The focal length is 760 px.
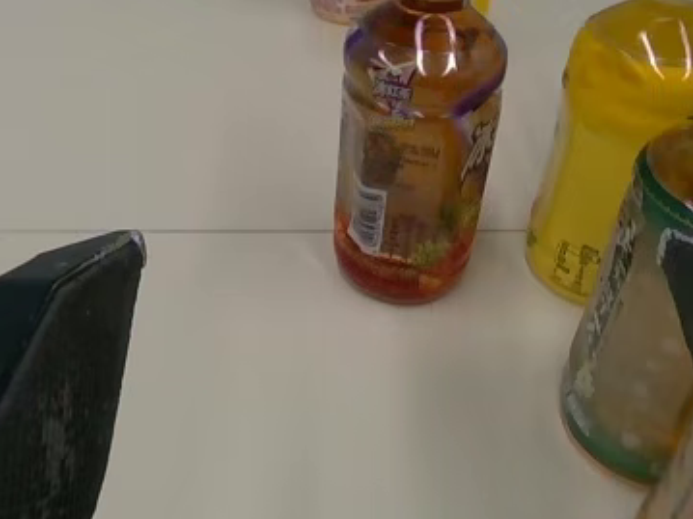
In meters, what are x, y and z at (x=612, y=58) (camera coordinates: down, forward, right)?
(-0.073, 0.270, 0.097)

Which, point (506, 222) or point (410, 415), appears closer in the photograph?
point (410, 415)

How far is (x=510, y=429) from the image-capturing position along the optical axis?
290 millimetres

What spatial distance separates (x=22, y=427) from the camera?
0.07m

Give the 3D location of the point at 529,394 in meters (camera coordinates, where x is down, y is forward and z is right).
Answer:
(0.052, 0.303, 0.071)

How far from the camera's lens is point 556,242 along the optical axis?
0.33 meters

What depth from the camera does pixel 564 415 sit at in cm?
28.8

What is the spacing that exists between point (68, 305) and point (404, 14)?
0.695ft

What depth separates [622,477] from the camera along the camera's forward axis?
27.3 cm

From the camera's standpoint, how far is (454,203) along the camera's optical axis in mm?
297

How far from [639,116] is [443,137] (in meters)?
0.07

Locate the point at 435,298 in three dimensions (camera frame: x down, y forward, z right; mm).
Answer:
(16, 335, 38)

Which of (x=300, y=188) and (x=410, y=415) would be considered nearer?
(x=410, y=415)

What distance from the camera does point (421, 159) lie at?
277 millimetres

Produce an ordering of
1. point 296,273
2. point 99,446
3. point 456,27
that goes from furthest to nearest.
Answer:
point 296,273 > point 456,27 > point 99,446

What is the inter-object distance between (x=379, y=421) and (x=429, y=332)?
0.05m

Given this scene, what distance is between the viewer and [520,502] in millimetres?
268

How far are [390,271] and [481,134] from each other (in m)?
0.07

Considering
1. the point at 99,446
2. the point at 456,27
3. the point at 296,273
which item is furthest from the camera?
the point at 296,273

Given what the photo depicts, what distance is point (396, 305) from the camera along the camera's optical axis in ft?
1.10

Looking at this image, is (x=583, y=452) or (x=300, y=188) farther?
(x=300, y=188)

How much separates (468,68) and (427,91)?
1.7 centimetres
